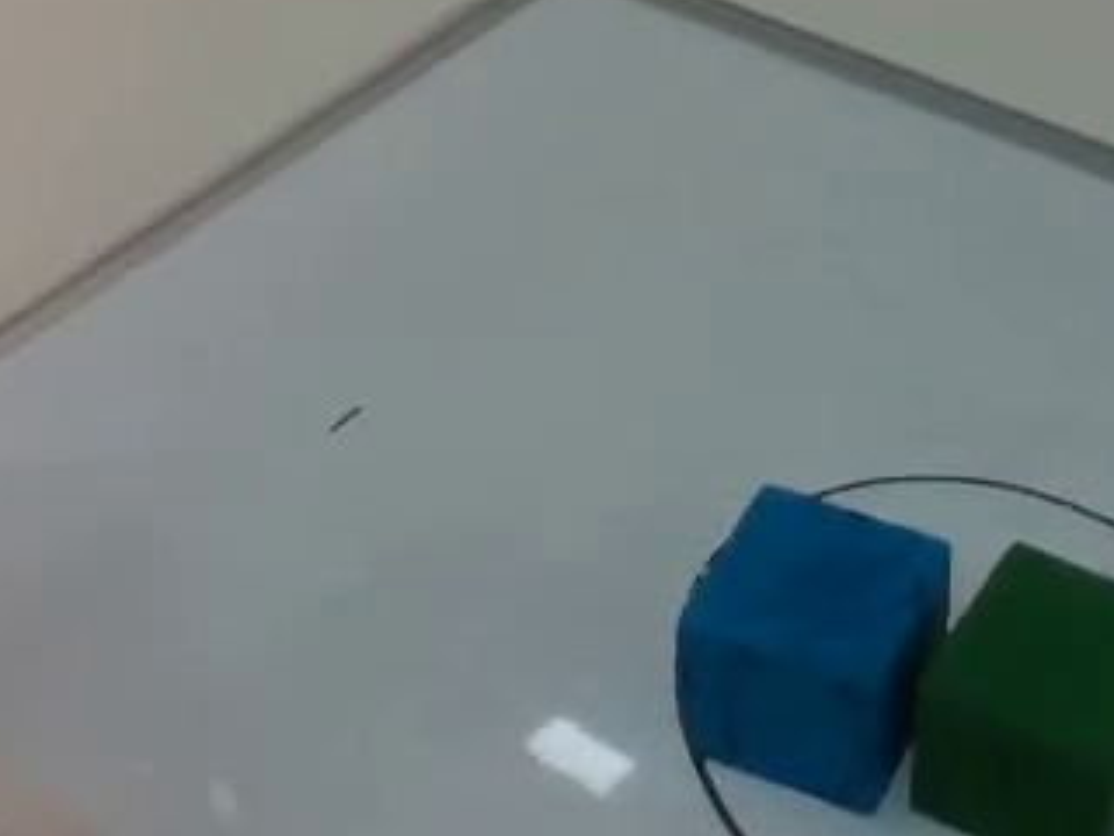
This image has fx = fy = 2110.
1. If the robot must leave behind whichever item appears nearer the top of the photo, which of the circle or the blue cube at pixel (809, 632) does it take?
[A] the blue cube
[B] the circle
[B] the circle
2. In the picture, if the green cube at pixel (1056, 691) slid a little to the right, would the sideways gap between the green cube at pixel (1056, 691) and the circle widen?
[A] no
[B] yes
[B] yes
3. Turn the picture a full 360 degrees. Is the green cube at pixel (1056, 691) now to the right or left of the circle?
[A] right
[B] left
[A] right
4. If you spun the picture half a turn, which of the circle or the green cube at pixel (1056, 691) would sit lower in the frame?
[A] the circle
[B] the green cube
[B] the green cube
